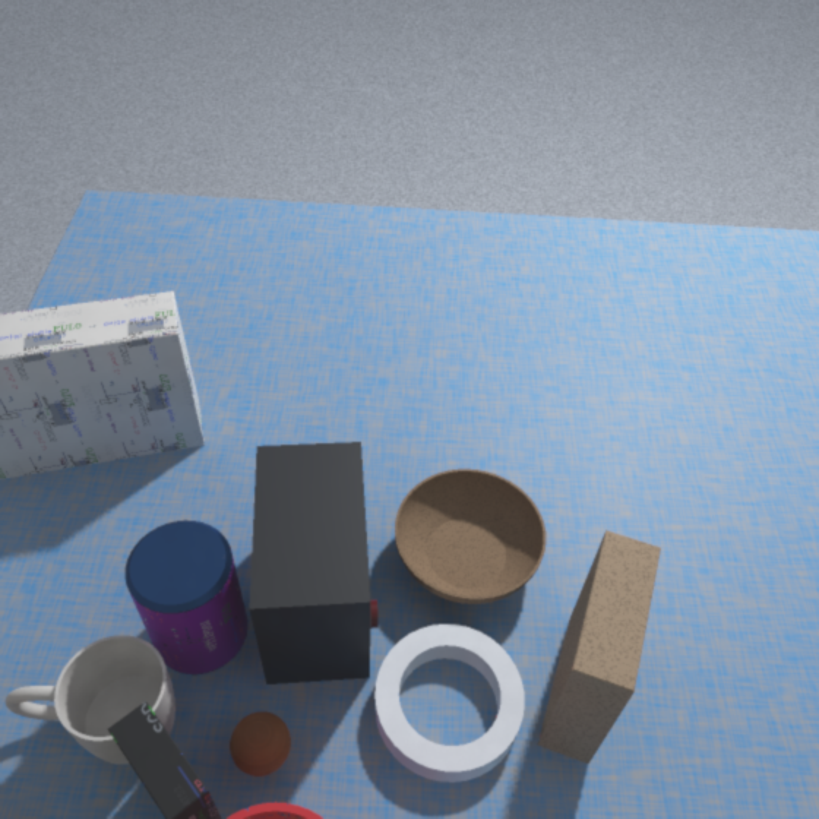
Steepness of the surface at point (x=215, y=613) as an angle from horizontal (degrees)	90
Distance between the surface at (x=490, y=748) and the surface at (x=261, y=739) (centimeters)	16.2
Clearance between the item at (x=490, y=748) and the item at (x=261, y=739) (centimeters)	6.4
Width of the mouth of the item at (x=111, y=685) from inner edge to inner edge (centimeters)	6.9
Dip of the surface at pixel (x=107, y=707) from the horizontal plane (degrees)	0
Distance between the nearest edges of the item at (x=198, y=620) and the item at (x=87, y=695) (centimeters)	0.8
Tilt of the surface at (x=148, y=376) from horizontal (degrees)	90
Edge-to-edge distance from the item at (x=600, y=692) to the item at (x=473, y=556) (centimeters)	3.8
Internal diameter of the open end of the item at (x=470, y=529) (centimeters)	12.1
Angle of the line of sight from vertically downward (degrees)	41
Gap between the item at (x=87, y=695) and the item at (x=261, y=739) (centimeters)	4.6
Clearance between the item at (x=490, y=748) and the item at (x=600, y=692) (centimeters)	1.6
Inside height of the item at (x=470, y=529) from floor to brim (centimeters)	3.6
